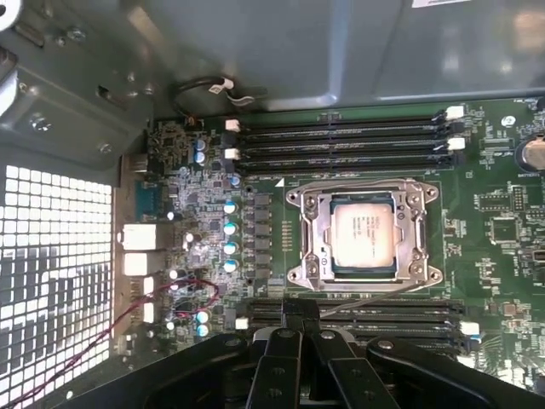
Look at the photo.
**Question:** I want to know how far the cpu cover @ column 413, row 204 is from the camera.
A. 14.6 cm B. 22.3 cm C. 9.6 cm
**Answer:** B.

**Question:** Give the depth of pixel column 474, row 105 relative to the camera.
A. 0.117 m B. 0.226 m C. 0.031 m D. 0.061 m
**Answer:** B.

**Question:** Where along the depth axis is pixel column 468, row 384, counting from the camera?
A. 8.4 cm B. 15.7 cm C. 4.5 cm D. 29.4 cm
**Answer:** A.

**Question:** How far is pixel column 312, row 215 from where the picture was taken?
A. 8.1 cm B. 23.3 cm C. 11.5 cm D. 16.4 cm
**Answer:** B.

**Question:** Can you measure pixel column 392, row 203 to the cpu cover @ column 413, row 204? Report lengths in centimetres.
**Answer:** 1.4 cm

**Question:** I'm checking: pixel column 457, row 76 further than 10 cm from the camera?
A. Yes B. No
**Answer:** A.

